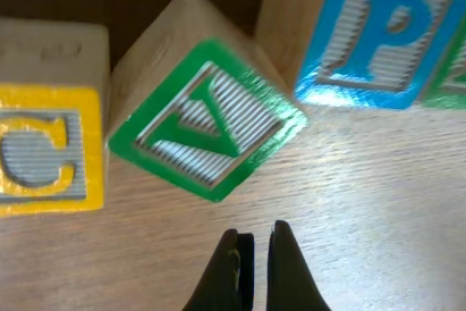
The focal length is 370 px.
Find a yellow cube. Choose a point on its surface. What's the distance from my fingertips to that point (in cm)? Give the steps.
Where the fingertips would meet: at (243, 249), depth ≈ 9.5 cm
Yellow cube: at (0, 99), depth ≈ 6.1 cm
Forward = object depth - fingertip depth = 6.1 - 9.5 = -3.4 cm
Right of the fingertips ≈ -4.0 cm
Down from the fingertips ≈ -3.7 cm
Total distance = sqrt(forward^2 + right^2 + down^2) = sqrt((-3.4)^2 + (-4.0)^2 + (-3.7)^2) = 6.4 cm
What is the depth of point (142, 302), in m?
0.15
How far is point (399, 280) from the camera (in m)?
0.19
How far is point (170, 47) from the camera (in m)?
0.07
